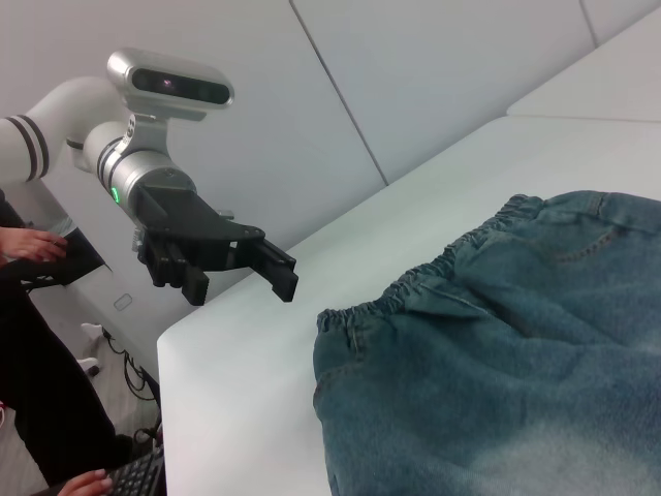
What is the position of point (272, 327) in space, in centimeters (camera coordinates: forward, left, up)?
(69.8, 7.2, -8.7)

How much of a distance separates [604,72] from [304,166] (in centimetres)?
42.4

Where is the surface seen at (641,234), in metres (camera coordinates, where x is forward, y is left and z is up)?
(0.455, -0.220, 0.011)

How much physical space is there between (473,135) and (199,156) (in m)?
0.39

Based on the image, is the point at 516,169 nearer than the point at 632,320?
No

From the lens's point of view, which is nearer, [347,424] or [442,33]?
[347,424]

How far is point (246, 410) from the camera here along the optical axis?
0.57m

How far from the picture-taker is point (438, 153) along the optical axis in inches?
37.07

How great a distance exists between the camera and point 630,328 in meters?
0.40

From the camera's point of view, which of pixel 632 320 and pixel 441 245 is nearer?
pixel 632 320

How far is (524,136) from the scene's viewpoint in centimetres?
80.5

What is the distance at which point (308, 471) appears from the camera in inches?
17.74

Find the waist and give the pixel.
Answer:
(413,284)

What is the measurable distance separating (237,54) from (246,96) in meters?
0.05

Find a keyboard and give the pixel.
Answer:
(125, 478)

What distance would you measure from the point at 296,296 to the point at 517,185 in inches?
11.00

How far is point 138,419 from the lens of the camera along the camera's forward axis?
6.970ft

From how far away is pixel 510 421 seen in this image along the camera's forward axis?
0.39 meters

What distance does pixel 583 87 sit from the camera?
33.13 inches
